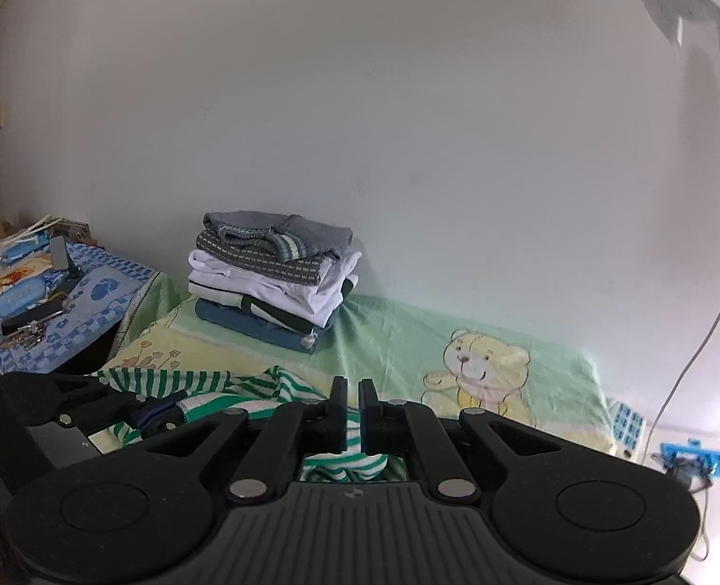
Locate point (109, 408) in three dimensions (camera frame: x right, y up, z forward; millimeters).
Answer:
(-151, -69, 167)

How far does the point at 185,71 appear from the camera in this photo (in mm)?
564

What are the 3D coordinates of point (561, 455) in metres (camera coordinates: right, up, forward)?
(0.043, -0.034, 0.061)

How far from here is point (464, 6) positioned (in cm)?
39.5

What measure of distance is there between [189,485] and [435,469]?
0.047 m

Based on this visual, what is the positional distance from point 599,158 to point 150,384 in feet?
2.449

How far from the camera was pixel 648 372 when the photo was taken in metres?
0.553

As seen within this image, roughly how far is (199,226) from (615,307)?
86.6cm

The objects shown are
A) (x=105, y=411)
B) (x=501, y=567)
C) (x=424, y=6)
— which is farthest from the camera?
(x=424, y=6)

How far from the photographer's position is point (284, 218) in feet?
1.976

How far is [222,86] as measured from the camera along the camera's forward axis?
1.848 feet

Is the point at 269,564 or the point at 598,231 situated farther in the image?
the point at 598,231

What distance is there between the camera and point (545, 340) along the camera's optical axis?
0.608 meters

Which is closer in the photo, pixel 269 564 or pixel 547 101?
pixel 269 564

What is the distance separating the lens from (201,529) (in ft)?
0.140

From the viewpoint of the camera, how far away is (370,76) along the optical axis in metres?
0.494

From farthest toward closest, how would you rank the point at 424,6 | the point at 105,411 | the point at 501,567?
the point at 424,6 → the point at 105,411 → the point at 501,567

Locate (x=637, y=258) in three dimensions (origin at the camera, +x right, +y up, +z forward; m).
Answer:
(0.485, 0.063, 0.483)

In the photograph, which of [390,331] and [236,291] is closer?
[236,291]

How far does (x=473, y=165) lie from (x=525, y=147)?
0.091 m

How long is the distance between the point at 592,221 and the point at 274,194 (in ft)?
1.869

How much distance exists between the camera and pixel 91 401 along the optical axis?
0.166 metres

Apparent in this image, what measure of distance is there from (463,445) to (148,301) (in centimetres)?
76.0
